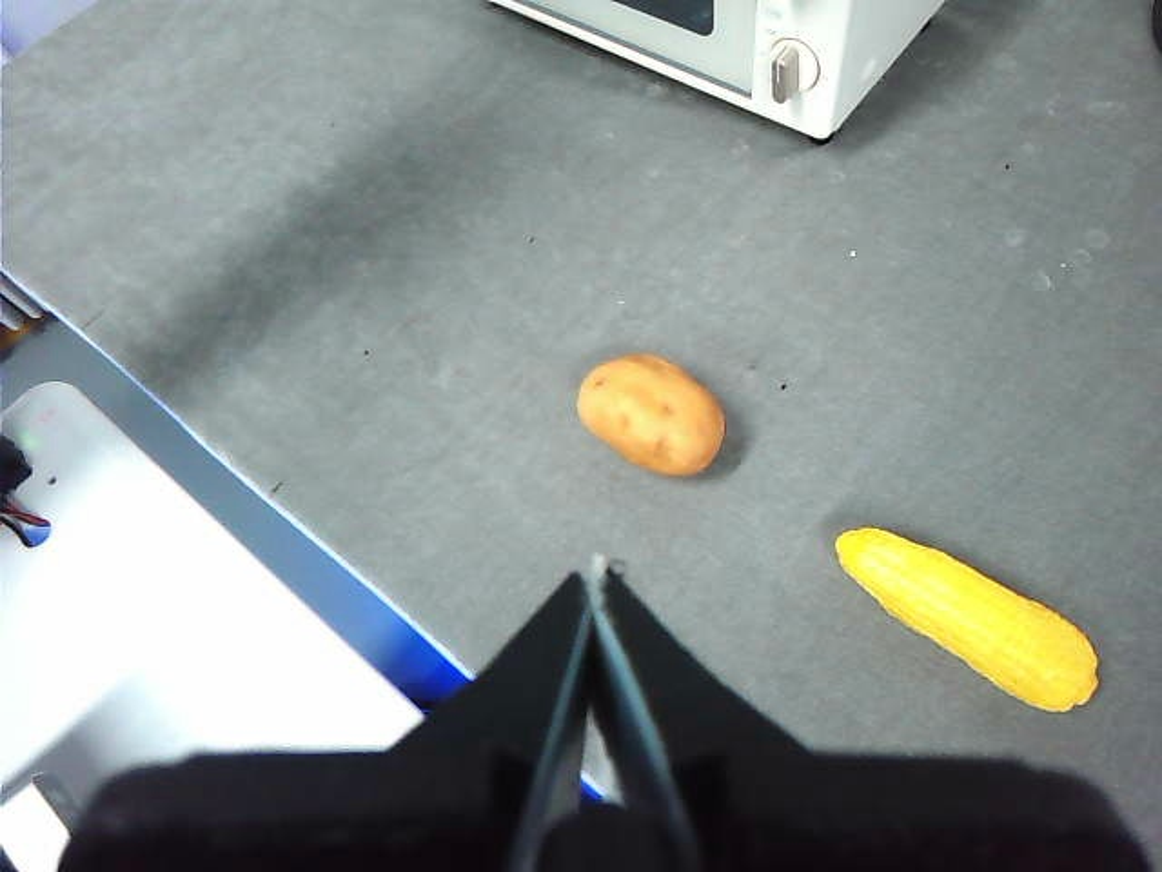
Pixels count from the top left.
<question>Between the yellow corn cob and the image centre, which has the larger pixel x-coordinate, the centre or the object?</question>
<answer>The object</answer>
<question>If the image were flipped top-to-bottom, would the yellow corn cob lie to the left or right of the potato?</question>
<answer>Right</answer>
